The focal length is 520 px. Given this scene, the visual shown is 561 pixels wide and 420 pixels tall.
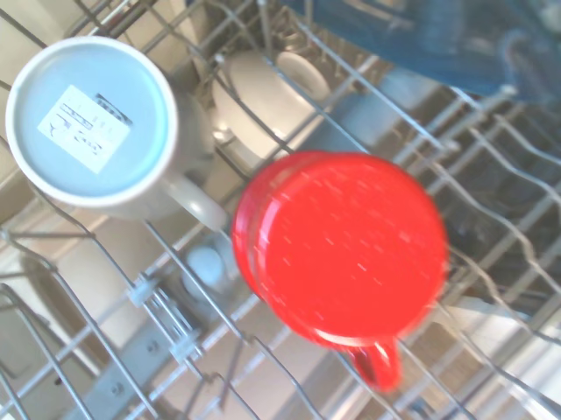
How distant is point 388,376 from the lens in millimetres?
231

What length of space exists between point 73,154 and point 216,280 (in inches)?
4.55

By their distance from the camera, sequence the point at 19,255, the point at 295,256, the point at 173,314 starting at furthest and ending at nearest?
1. the point at 19,255
2. the point at 173,314
3. the point at 295,256

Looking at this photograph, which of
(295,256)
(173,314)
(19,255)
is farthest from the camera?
(19,255)

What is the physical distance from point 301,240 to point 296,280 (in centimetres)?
1.6

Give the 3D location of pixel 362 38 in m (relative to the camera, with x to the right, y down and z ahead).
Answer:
(0.043, -0.100, 0.302)

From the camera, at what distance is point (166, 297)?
31.2 cm

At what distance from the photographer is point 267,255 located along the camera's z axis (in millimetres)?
207

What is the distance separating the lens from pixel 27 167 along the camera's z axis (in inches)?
9.09

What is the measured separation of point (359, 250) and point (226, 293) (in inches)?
5.09

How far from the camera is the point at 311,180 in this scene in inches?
8.29

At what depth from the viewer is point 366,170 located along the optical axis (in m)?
0.212

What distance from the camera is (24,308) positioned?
0.530 m

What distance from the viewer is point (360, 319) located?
21.0cm

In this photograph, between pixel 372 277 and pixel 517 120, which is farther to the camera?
pixel 517 120

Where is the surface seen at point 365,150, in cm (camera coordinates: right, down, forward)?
(4.8, -3.8, 31.9)

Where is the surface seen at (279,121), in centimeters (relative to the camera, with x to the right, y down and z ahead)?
(-1.0, -10.5, 60.2)

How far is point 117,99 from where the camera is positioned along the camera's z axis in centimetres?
23.6

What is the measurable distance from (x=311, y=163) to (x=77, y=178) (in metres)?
0.105

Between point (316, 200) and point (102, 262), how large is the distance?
45.5 cm

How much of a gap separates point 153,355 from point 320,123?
0.616 ft

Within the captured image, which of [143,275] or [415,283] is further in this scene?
[143,275]

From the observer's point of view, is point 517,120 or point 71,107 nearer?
point 71,107
